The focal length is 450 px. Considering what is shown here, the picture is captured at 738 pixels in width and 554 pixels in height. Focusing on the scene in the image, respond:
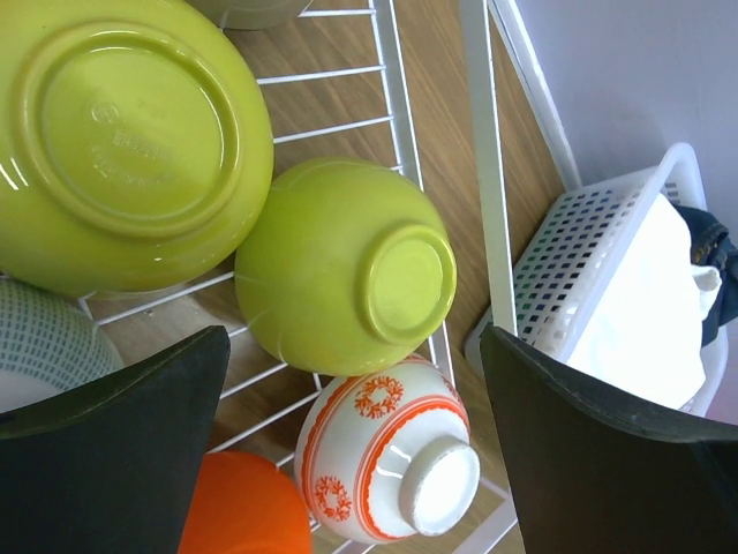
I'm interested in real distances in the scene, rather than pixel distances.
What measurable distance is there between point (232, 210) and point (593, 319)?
0.26m

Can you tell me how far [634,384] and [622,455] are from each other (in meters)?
0.31

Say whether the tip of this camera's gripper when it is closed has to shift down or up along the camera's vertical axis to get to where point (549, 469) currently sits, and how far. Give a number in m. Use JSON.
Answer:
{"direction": "down", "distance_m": 0.020}

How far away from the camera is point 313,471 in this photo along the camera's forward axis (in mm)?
232

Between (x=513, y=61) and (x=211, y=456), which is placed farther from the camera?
(x=513, y=61)

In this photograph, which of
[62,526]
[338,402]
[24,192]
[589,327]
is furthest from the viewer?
[589,327]

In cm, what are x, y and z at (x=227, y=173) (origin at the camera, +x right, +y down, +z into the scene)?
(-4.7, -3.5, 14.7)

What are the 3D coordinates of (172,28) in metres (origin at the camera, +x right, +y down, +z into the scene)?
(-0.059, -0.075, 0.133)

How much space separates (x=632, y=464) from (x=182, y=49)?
5.89 inches

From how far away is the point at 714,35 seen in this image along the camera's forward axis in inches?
11.72

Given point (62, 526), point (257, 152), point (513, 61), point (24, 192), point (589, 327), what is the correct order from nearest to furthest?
1. point (62, 526)
2. point (24, 192)
3. point (257, 152)
4. point (589, 327)
5. point (513, 61)

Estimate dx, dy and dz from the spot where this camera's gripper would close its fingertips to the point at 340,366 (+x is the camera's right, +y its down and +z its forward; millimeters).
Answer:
(-8, 19, 57)

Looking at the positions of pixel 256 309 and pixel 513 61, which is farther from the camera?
pixel 513 61

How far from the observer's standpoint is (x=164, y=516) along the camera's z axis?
10.7 cm

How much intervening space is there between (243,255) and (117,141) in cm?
7.8

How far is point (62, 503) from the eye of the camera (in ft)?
0.24

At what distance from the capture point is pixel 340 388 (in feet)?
0.80

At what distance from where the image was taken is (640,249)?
33.6 centimetres

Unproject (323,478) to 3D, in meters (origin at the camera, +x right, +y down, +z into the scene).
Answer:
(-0.025, 0.099, 0.228)

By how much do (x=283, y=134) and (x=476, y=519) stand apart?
40.2 centimetres

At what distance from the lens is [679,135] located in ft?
1.21

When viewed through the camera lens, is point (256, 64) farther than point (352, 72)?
No

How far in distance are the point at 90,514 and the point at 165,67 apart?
118 millimetres

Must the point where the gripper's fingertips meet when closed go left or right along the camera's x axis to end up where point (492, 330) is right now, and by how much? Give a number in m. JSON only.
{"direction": "right", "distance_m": 0.044}

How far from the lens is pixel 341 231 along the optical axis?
180 millimetres

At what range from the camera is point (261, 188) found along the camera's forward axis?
0.17 meters

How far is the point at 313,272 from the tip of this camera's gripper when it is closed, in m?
0.04
